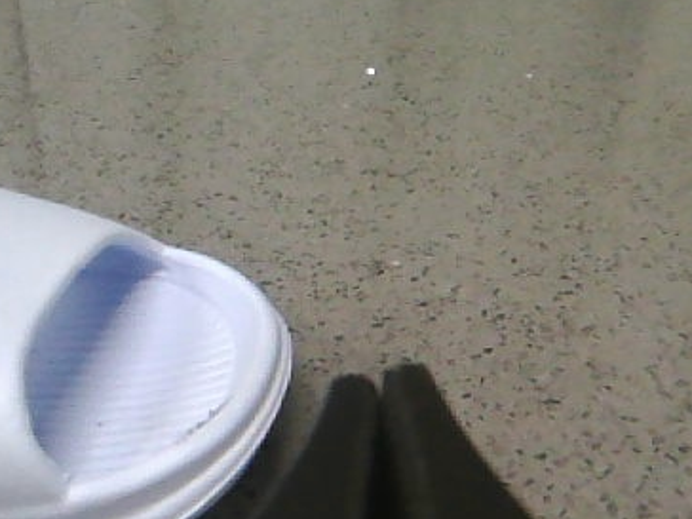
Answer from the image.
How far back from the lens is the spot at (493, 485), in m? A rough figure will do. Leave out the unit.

0.09

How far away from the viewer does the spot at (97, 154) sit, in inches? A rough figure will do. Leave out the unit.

14

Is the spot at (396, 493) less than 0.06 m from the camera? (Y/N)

N

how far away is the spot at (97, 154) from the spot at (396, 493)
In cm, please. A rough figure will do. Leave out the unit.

28

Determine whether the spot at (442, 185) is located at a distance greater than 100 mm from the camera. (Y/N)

Y

